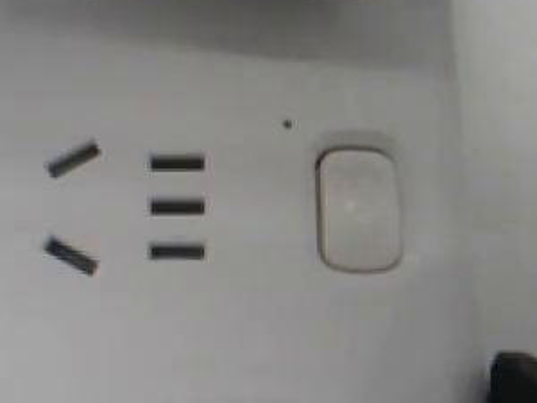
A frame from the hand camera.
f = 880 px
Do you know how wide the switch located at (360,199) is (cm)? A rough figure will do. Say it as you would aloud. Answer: one centimetre
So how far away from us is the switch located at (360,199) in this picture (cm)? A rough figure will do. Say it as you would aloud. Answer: eleven centimetres
